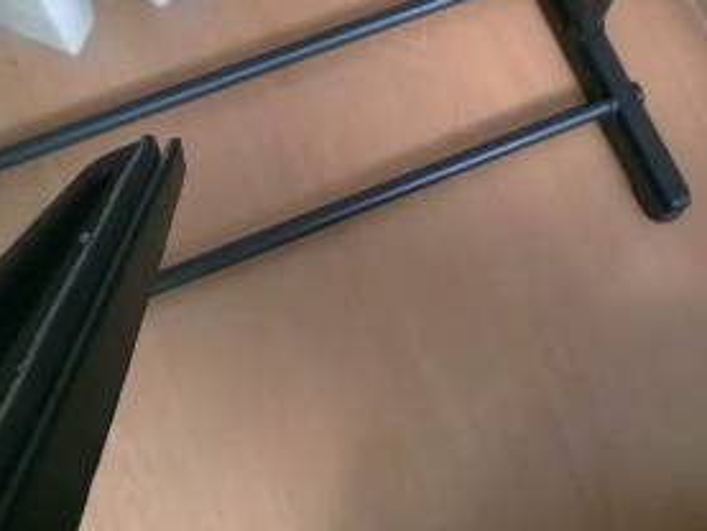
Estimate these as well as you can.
depth to pixel (595, 162): 79.0 centimetres
pixel (595, 225) depth estimate: 77.8 centimetres
sensor-to-pixel (330, 111) distance: 80.2 centimetres
camera range to pixel (401, 169): 79.1 centimetres
range pixel (401, 169) to pixel (330, 111): 9.0 centimetres
